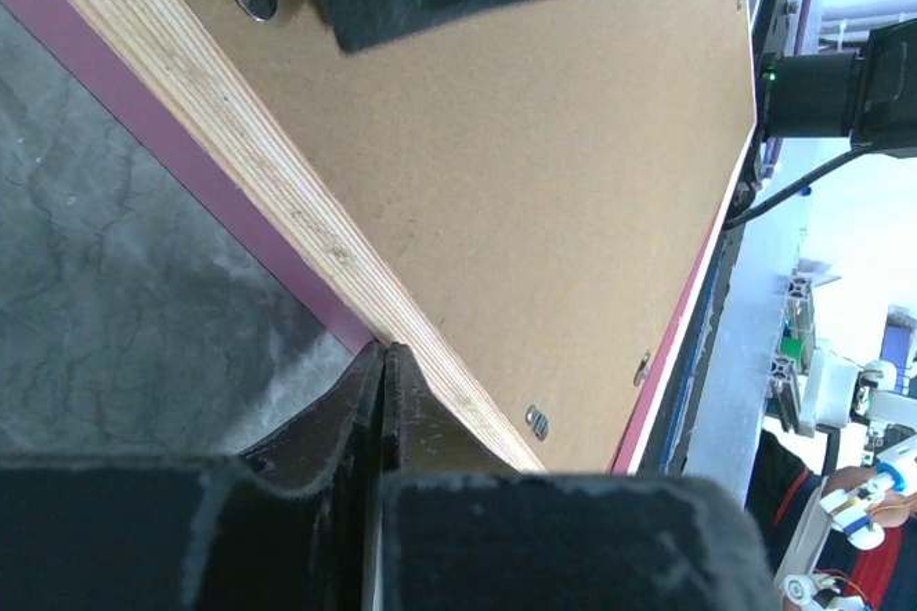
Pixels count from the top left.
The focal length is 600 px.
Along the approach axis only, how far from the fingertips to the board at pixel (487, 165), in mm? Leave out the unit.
65
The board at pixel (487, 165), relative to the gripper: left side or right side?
right
